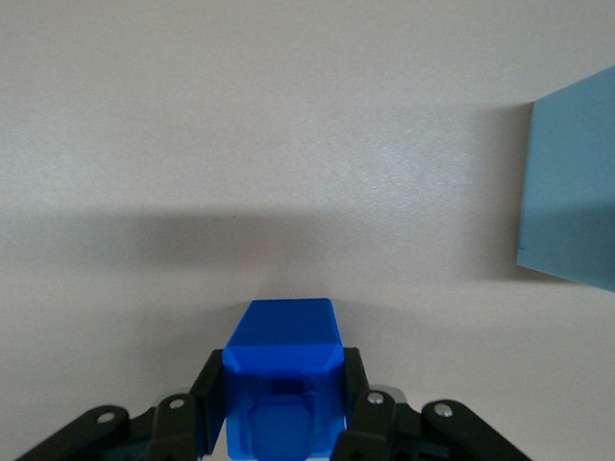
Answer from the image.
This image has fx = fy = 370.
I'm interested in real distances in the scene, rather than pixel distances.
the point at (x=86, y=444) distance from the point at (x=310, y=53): 18.9 cm.
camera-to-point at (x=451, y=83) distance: 19.8 cm.
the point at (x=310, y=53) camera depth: 19.6 cm.
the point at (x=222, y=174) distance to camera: 20.0 cm.
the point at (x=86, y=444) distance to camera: 9.1 cm.
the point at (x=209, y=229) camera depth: 20.2 cm.
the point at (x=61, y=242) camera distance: 20.1 cm.
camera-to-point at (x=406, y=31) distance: 19.6 cm.
